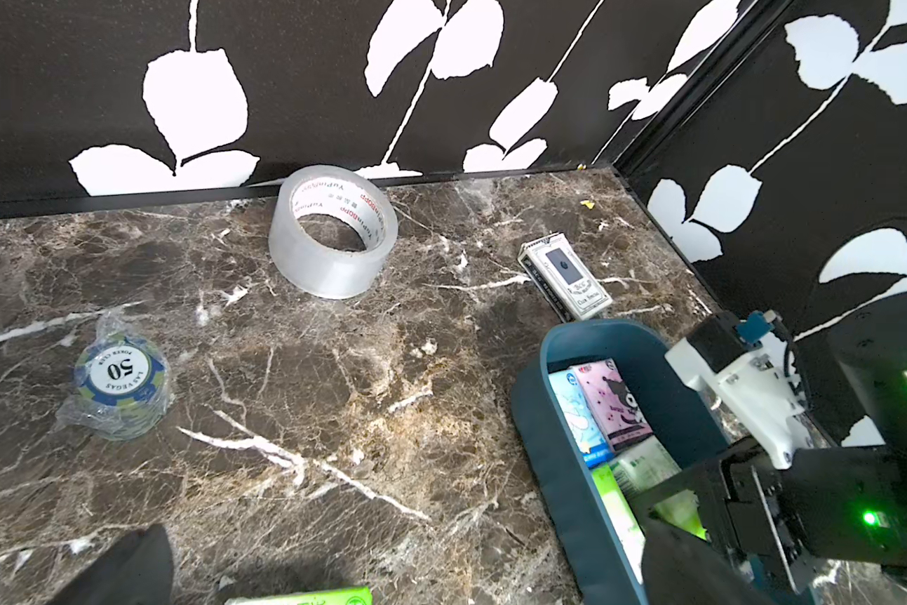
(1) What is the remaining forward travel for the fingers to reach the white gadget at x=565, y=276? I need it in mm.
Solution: In the gripper's forward direction, the gap from the tips to the white gadget at x=565, y=276 measures 385 millimeters.
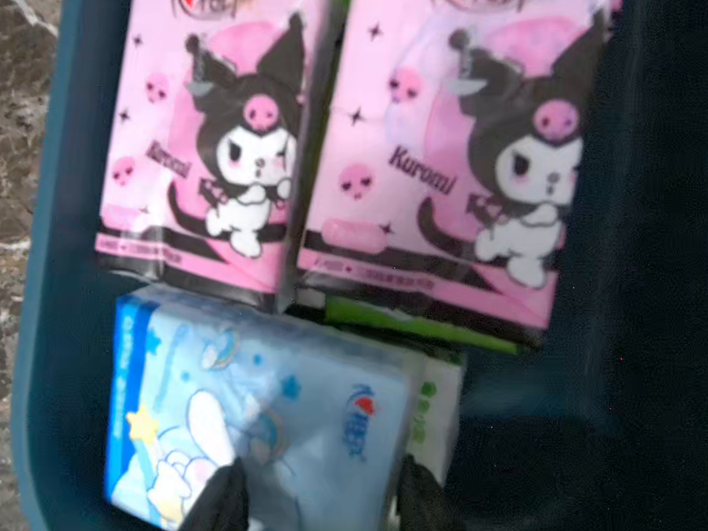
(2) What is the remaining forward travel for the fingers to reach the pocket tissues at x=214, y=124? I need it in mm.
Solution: In the gripper's forward direction, the gap from the tips to the pocket tissues at x=214, y=124 measures 35 millimeters.
